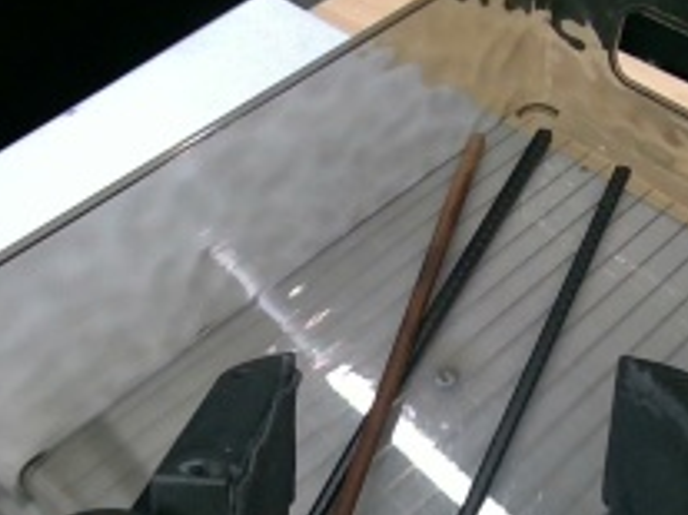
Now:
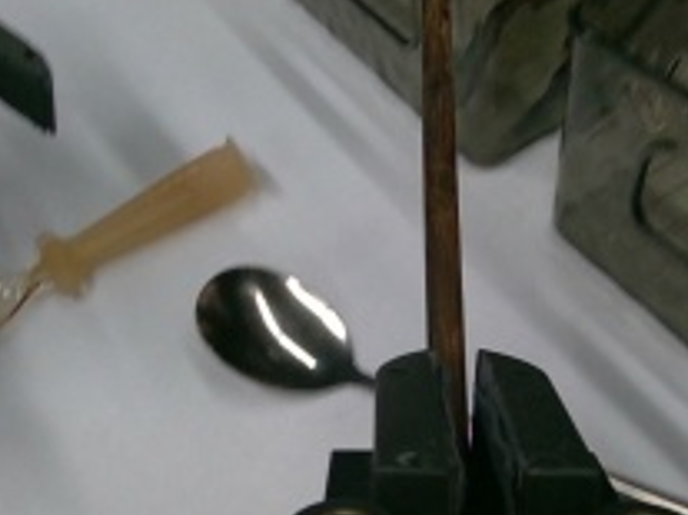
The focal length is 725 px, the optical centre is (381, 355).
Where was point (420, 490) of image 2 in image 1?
on the gripper
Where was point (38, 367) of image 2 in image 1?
out of view
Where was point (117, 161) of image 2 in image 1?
out of view
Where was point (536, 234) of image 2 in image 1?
out of view
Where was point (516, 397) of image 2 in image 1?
on the gripper
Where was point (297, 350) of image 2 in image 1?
out of view
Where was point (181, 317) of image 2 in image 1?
out of view
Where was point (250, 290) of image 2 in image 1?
out of view
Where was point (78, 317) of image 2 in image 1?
out of view
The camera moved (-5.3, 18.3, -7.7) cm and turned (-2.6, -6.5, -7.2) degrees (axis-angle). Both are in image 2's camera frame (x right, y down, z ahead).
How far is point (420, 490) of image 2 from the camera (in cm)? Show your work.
Same point in image 1: it moves with the camera, so can't triangulate
Depth ≈ 7.2 cm
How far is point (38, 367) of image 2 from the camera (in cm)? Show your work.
Same point in image 1: out of view, so can't triangulate
Depth ≈ 23.9 cm
